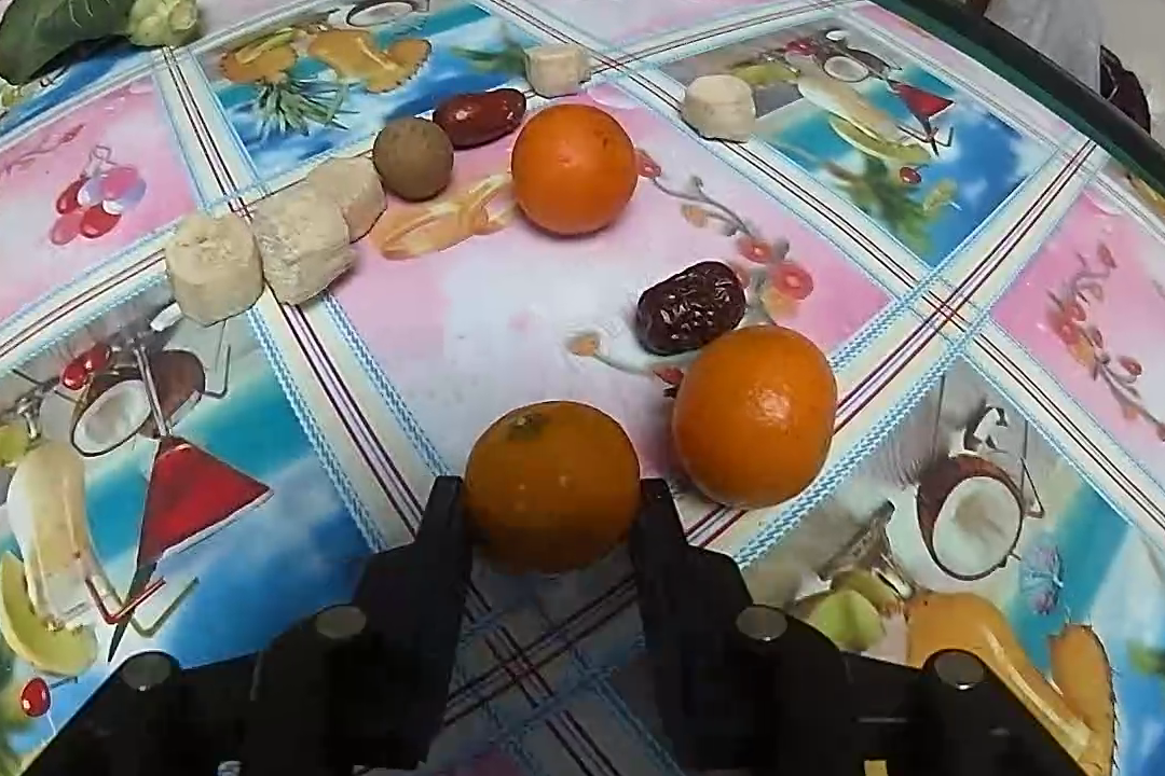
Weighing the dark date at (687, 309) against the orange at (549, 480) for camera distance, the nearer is the orange.
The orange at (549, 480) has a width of 1.1 inches.
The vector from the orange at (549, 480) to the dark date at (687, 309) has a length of 2.1 inches.
